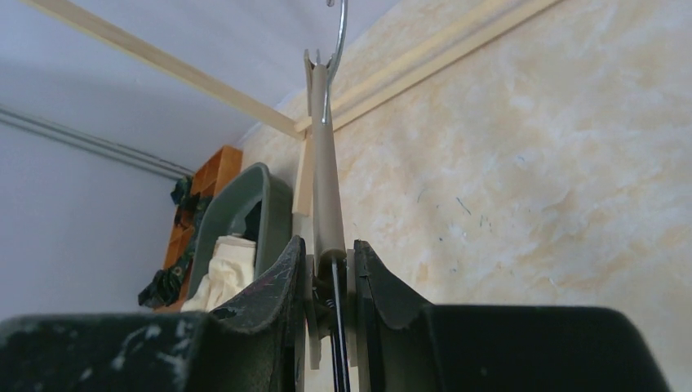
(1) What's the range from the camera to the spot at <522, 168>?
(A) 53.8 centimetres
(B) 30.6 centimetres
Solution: (B) 30.6 centimetres
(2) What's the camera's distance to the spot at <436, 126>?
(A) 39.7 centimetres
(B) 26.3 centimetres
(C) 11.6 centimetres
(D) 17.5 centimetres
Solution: (A) 39.7 centimetres
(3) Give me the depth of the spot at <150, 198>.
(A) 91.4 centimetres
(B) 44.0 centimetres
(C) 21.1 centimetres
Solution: (A) 91.4 centimetres
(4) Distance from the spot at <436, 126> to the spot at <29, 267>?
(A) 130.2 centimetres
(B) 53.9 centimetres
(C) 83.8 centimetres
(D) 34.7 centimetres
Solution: (C) 83.8 centimetres
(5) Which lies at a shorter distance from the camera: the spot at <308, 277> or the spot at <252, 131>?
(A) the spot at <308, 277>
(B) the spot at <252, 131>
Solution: (A) the spot at <308, 277>
